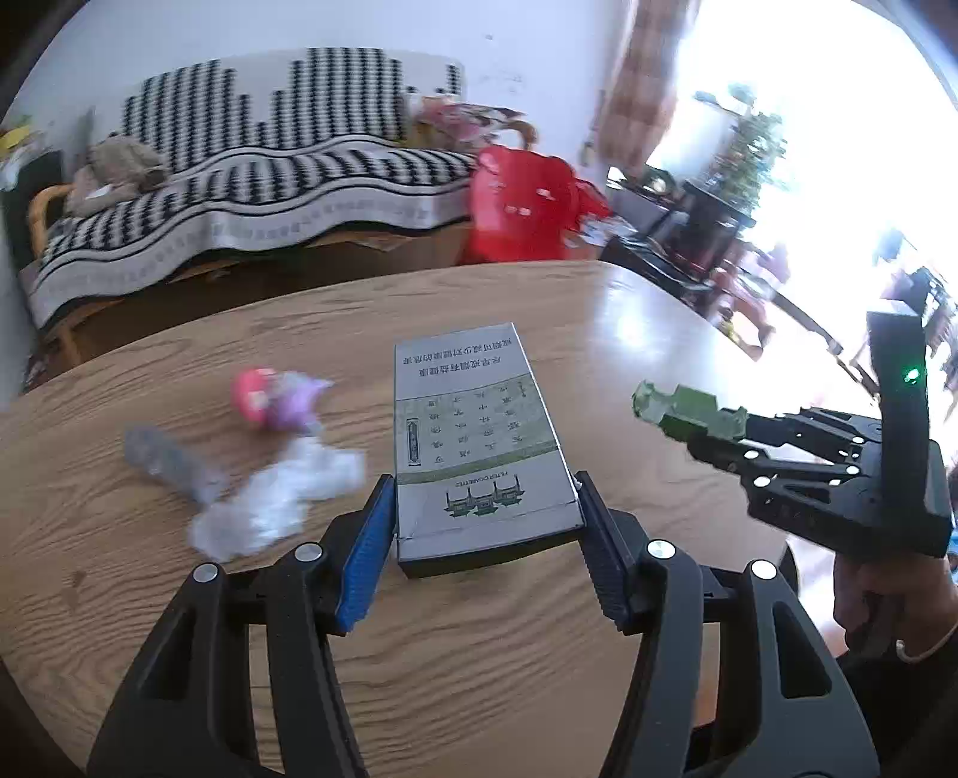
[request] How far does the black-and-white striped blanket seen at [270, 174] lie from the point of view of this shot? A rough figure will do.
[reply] Roughly 0.74 meters
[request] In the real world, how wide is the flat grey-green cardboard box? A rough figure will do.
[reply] Roughly 0.06 meters
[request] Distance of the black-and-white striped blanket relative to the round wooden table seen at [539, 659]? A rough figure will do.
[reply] Roughly 1.10 meters
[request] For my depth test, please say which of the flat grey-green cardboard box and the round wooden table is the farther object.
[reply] The round wooden table
